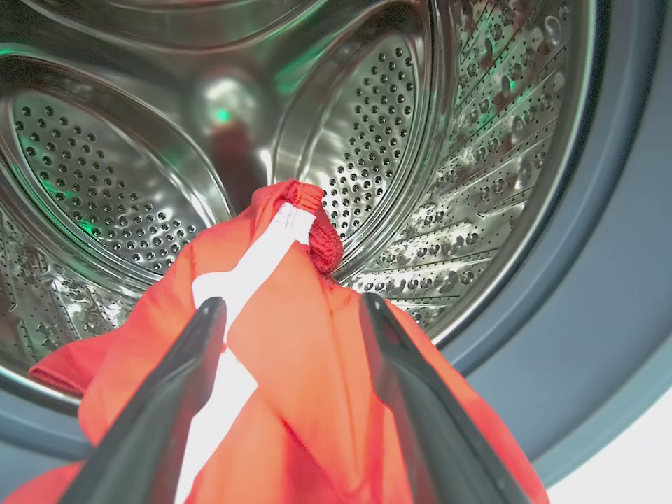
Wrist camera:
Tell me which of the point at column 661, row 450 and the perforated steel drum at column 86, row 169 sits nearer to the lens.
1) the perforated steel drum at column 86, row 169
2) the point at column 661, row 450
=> 2
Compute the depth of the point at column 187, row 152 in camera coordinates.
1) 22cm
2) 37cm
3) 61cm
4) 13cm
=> 2
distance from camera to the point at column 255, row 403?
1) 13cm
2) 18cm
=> 1
